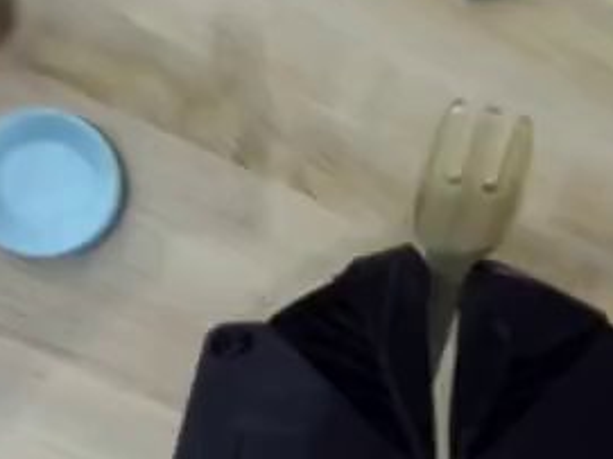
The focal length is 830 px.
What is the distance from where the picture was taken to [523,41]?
48.7 cm

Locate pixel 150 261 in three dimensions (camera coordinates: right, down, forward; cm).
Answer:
(-8.5, 1.8, 48.1)

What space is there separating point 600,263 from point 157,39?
29.1 centimetres

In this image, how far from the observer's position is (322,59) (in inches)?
19.05

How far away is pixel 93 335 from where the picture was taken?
1.577 ft

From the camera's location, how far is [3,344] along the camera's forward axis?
1.576 ft

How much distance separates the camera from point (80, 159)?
1.559 ft

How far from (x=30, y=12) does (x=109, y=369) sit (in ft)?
0.659

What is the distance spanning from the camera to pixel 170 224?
48.2cm

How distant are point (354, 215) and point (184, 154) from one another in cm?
10.1

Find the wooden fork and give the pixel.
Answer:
[460, 256]

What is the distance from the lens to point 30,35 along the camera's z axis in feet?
1.574

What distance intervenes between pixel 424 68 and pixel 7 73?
0.230 metres

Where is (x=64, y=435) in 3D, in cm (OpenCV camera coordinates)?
(-13.0, 11.3, 48.0)

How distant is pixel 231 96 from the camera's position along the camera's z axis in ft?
1.584
